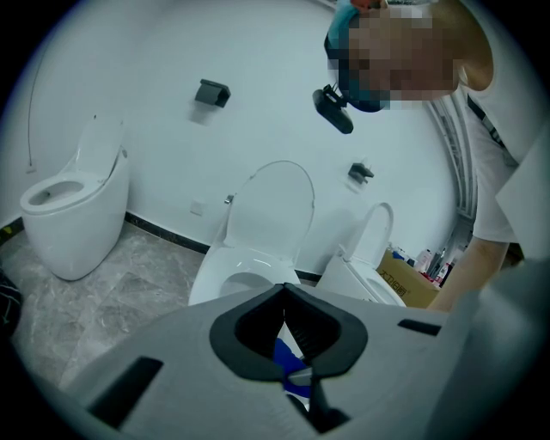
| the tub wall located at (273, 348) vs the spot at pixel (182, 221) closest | No tub wall in view |
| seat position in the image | (225, 262) |
